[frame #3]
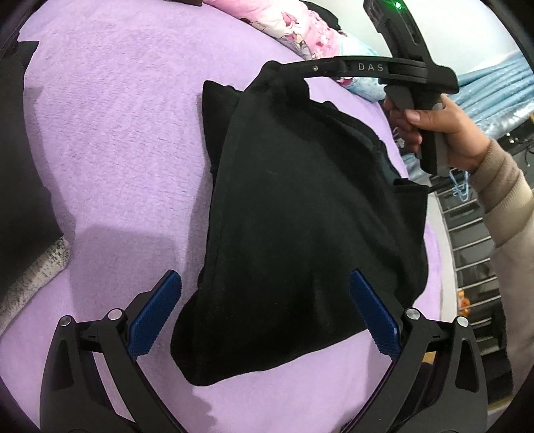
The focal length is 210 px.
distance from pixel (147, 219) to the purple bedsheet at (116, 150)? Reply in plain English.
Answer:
Best guess: 6.9 centimetres.
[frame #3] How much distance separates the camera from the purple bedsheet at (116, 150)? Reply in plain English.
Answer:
Roughly 13.5 centimetres.
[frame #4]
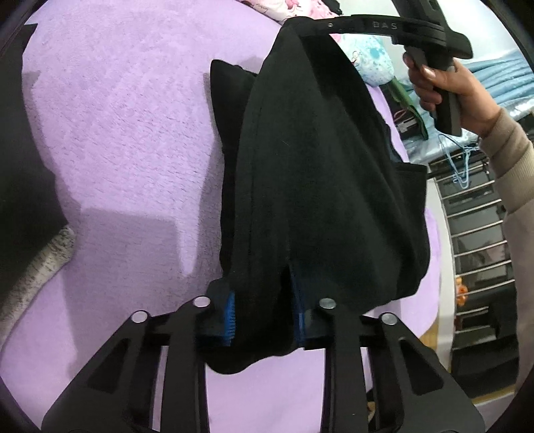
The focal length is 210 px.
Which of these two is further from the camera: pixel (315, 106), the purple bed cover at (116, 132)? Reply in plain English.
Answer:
Pixel (315, 106).
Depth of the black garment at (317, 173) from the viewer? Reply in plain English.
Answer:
The camera is 14.1 centimetres from the black garment at (317, 173).
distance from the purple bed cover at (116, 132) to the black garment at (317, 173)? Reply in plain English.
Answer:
15.8 centimetres or so.
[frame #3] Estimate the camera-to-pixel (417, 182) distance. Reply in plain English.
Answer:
The depth is 99.6 centimetres.
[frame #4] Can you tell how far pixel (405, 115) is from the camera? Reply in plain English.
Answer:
Pixel (405, 115) sits about 77.9 centimetres away.
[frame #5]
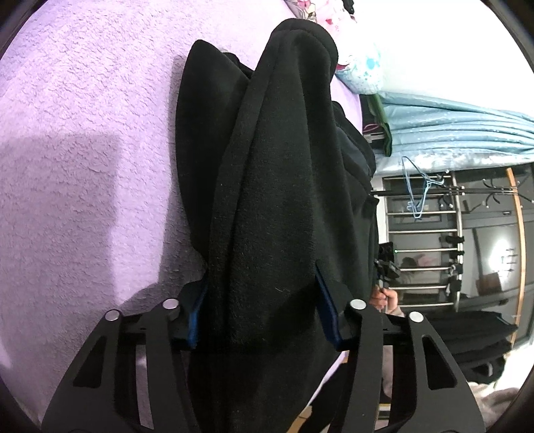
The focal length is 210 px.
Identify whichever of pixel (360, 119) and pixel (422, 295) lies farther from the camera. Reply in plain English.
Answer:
Pixel (422, 295) sits farther back.
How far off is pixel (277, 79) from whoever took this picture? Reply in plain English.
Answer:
It's 9.8 centimetres away.
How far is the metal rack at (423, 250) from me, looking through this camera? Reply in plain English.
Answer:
It's about 106.8 centimetres away.
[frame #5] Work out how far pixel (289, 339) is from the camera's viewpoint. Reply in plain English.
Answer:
About 8.8 centimetres from the camera.
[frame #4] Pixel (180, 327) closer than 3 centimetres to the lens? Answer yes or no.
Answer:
No.
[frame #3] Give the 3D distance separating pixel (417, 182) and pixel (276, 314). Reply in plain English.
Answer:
Around 130.2 centimetres, point to point.
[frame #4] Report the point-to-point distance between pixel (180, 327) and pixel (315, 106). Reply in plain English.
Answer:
My estimate is 17.7 centimetres.
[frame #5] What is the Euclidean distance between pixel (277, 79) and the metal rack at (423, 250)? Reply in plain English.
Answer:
148.5 centimetres or so.
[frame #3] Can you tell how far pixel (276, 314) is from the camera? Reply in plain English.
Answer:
It's about 14.2 centimetres away.
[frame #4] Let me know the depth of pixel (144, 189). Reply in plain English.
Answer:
12.8 centimetres or so.
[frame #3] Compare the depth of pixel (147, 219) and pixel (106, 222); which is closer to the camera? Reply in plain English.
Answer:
I'd say pixel (106, 222).
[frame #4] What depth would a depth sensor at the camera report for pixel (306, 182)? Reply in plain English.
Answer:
Pixel (306, 182) sits about 13.6 centimetres away.
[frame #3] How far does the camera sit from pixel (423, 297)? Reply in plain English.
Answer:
44.8 centimetres, roughly.
